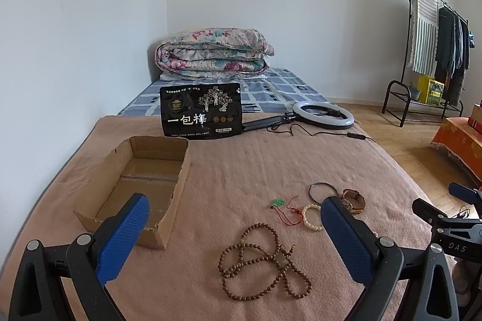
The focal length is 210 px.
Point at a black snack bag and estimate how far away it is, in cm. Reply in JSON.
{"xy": [197, 110], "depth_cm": 58.8}
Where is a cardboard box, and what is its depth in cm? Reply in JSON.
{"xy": [148, 165], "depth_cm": 47.0}
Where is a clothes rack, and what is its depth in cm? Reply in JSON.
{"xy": [405, 96], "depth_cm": 151.1}
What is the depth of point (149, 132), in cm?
62.1
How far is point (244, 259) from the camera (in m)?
0.279
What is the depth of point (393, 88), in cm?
169.4
